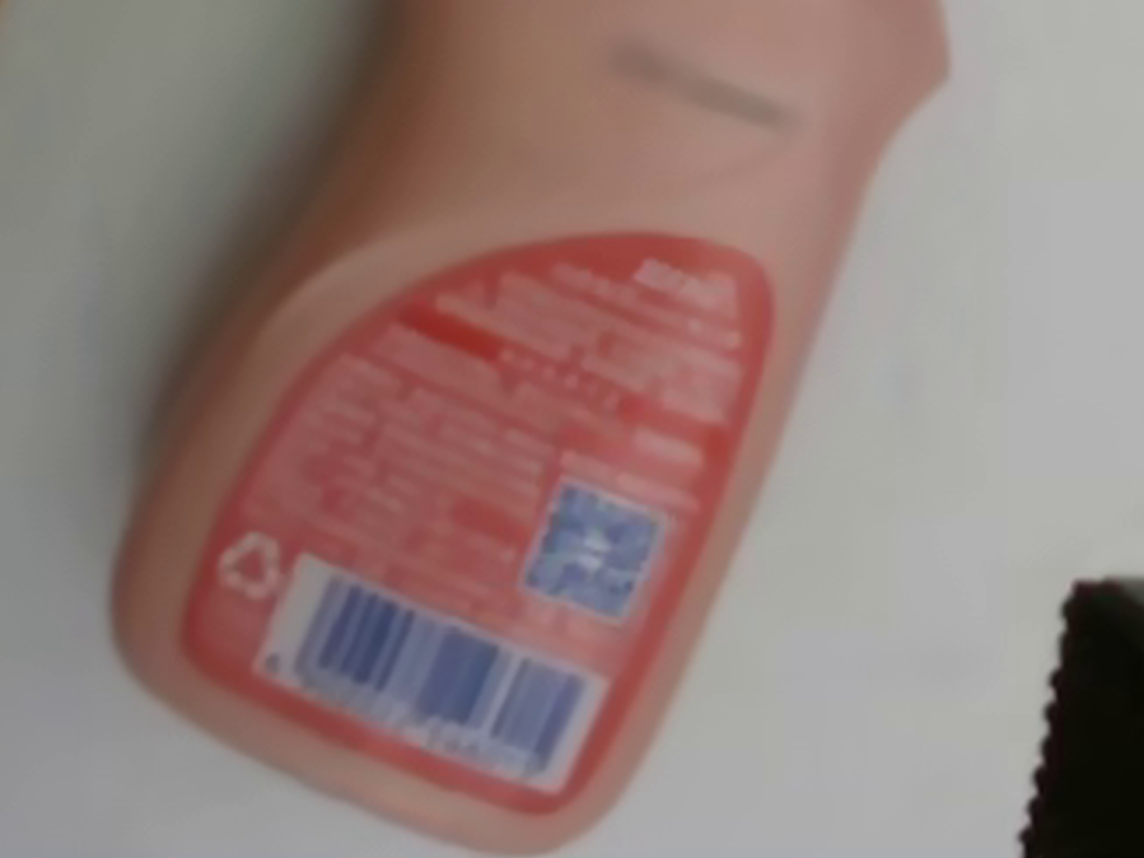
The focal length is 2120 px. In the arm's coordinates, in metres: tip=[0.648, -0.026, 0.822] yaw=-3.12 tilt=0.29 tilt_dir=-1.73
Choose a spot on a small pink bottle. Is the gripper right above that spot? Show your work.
Small pink bottle: pixel (565, 341)
Going straight down, the gripper lands at: (358, 412)
Gap right in the image ≈ 0.017 m
Gap up in the image ≈ 0.006 m
Image right, in the arm's axes = (cos(yaw), sin(yaw)) = (cos(-3.12), sin(-3.12)) = (-1.000, -0.022)
Image up, in the arm's axes = (-sin(yaw), cos(yaw)) = (0.022, -1.000)
Move = gap right · image right + gap up · image up = 0.017 · (-1.000, -0.022) + 0.006 · (0.022, -1.000) = (-0.017, -0.006) m
Target = tip + move = (0.648, -0.026) + (-0.017, -0.006) = (0.631, -0.032) m
Length of the move = √((-0.017)² + (-0.006)²) = 0.018 m
Lined up (within 0.02 m)? 0.018 < 0.02, so yes
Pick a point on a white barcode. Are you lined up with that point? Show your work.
White barcode: pixel (439, 663)
Going straight down, the gripper lands at: (358, 412)
Gap right in the image ≈ 0.007 m
Gap up in the image ≈ -0.022 m
Image right, in the arm's axes = (cos(yaw), sin(yaw)) = (cos(-3.12), sin(-3.12)) = (-1.000, -0.022)
Image up, in the arm's axes = (-sin(yaw), cos(yaw)) = (0.022, -1.000)
Move = gap right · image right + gap up · image up = 0.007 · (-1.000, -0.022) + (-0.022) · (0.022, -1.000) = (-0.007, 0.022) m
Target = tip + move = (0.648, -0.026) + (-0.007, 0.022) = (0.641, -0.004) m
Length of the move = √((-0.007)² + 0.022²) = 0.023 m
Lined up (within 0.02 m)? 0.023 ≥ 0.02, so no
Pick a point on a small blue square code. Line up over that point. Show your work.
Small blue square code: pixel (589, 534)
Going straight down, the gripper lands at: (358, 412)
Gap right in the image ≈ 0.020 m
Gap up in the image ≈ -0.010 m
Image right, in the arm's axes = (cos(yaw), sin(yaw)) = (cos(-3.12), sin(-3.12)) = (-1.000, -0.022)
Image up, in the arm's axes = (-sin(yaw), cos(yaw)) = (0.022, -1.000)
Move = gap right · image right + gap up · image up = 0.020 · (-1.000, -0.022) + (-0.010) · (0.022, -1.000) = (-0.020, 0.010) m
Target = tip + move = (0.648, -0.026) + (-0.020, 0.010) = (0.628, -0.016) m
Length of the move = √((-0.020)² + 0.010²) = 0.022 m
Lined up before the move (within 0.02 m)? 0.022 ≥ 0.02, so no
